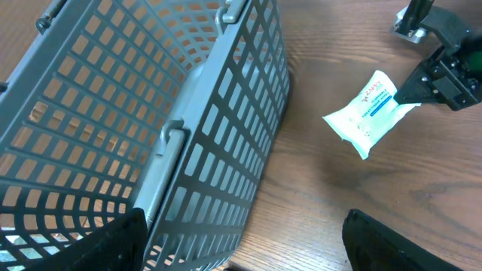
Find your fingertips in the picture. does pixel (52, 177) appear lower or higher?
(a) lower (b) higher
b
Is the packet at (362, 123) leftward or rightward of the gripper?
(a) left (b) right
b
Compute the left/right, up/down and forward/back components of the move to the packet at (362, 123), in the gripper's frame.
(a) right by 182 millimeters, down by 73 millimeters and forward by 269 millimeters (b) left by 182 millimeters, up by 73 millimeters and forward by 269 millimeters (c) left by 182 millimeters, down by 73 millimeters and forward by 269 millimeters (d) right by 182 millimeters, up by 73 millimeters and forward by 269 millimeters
a
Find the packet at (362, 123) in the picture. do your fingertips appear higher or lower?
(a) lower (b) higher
a
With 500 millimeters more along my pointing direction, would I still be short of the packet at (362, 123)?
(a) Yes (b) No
b
